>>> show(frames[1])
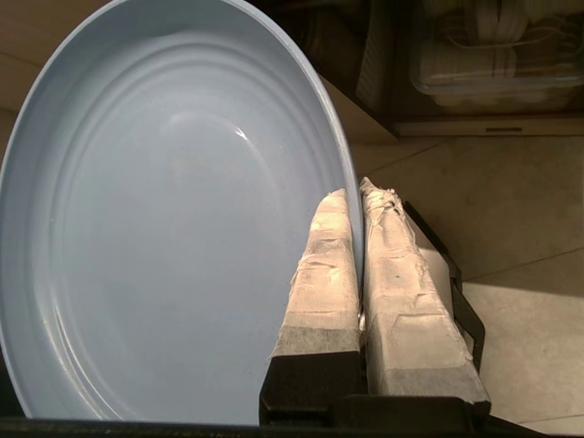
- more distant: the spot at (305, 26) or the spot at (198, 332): spot at (305, 26)
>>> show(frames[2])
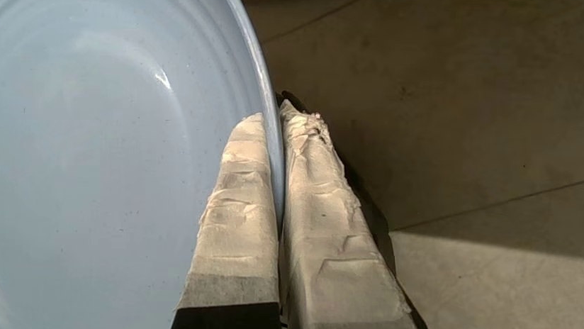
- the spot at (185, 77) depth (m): 0.152
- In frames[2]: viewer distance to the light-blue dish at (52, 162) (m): 0.173
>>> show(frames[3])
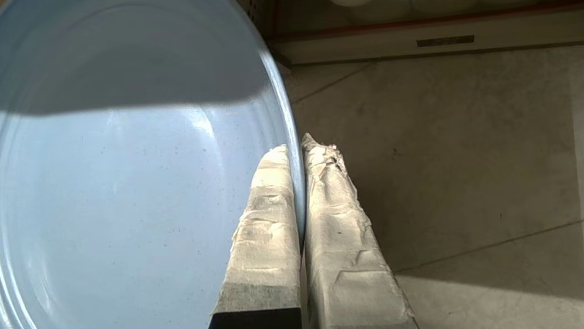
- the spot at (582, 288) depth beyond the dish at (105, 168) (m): 0.363
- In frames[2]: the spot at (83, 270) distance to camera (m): 0.170
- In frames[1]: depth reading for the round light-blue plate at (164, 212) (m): 0.194
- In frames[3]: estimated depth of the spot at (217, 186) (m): 0.162
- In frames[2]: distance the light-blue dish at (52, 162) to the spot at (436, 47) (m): 0.581
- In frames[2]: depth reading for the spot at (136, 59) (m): 0.158
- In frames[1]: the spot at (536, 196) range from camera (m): 0.814
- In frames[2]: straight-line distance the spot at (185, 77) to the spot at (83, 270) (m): 0.087
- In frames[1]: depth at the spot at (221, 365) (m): 0.177
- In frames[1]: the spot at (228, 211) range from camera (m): 0.178
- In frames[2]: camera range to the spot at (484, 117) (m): 0.626
